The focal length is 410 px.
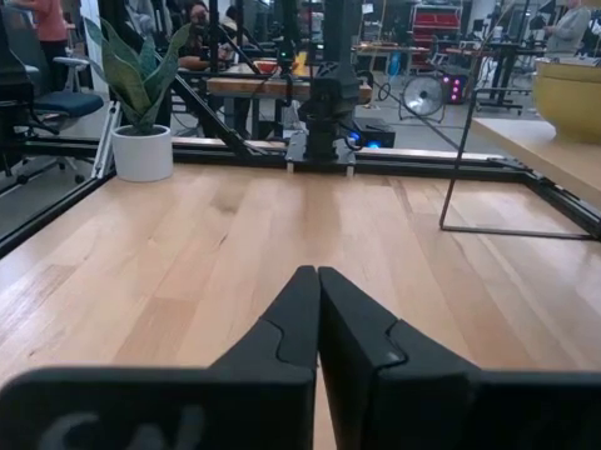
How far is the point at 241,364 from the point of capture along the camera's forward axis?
59mm

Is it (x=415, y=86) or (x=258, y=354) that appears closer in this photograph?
(x=258, y=354)

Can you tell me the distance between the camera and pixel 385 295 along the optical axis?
1.432 feet

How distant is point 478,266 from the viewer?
50.2cm

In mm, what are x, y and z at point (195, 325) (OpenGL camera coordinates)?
(-98, -94, -372)

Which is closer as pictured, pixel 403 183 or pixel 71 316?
pixel 71 316

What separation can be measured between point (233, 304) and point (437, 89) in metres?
4.779

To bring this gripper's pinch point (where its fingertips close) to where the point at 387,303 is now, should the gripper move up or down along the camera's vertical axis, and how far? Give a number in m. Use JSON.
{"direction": "down", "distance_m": 0.063}

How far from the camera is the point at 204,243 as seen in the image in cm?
50.6

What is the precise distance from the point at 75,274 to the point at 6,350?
0.115 m

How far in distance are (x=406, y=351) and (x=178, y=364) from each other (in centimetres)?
30.4

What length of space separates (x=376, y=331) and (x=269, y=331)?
0.018 metres

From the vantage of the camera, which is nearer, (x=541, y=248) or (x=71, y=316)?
(x=71, y=316)

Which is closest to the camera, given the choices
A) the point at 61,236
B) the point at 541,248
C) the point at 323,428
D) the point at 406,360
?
the point at 406,360

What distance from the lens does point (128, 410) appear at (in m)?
0.033

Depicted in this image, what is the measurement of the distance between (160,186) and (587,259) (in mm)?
617

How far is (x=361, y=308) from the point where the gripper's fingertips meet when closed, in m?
0.031

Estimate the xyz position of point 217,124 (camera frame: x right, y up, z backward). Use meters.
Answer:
(-0.155, 0.187, -0.744)

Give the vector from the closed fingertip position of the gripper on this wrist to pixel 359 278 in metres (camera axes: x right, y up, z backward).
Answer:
(0.062, -0.041, -0.352)

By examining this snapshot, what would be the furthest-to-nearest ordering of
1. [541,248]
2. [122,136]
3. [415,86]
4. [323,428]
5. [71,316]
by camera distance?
[415,86], [122,136], [541,248], [71,316], [323,428]

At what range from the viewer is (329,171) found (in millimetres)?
749

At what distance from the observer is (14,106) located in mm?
726

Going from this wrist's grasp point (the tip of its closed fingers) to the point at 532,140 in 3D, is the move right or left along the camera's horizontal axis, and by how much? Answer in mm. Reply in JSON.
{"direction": "right", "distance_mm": 224}

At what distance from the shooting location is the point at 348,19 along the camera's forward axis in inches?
25.36

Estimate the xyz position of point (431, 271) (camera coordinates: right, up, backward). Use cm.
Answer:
(15.2, -5.5, -48.3)

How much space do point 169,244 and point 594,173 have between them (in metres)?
0.431

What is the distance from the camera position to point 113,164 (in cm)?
68.2
